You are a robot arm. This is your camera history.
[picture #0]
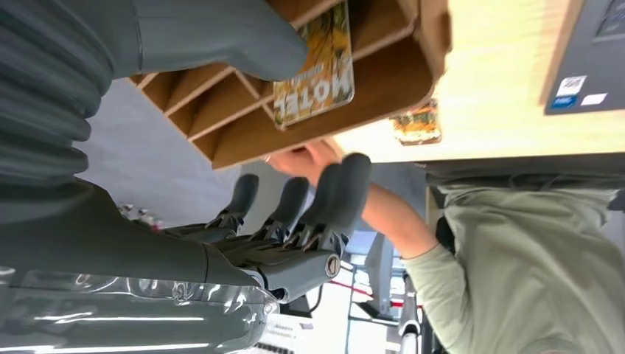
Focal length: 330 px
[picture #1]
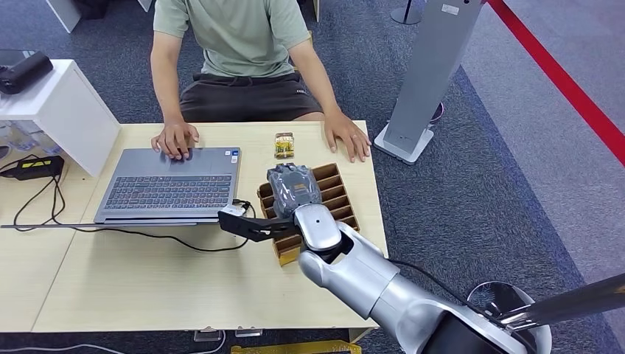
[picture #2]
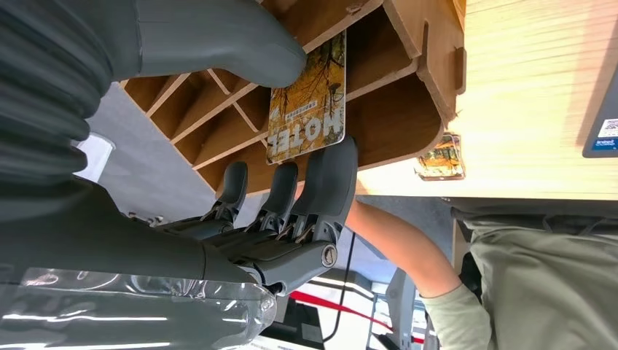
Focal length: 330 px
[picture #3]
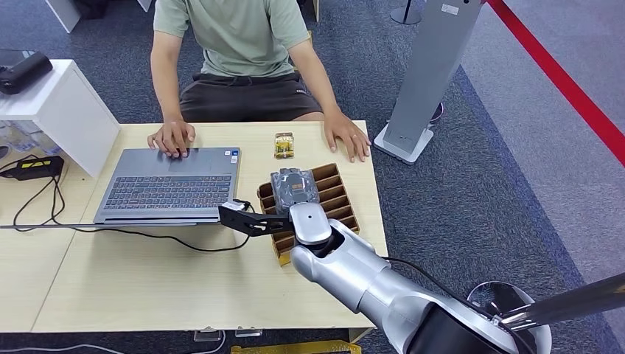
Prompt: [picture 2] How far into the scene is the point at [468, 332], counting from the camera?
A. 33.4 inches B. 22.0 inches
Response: B

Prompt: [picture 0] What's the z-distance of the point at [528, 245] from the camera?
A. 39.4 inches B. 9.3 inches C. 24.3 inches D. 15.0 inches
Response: C

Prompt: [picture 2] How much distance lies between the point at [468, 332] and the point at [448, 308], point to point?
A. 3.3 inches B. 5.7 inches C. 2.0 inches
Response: C

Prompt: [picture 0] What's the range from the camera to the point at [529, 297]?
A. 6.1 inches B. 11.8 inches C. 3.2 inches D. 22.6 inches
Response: D

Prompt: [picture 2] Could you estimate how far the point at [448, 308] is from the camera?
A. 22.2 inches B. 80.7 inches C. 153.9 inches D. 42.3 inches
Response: A

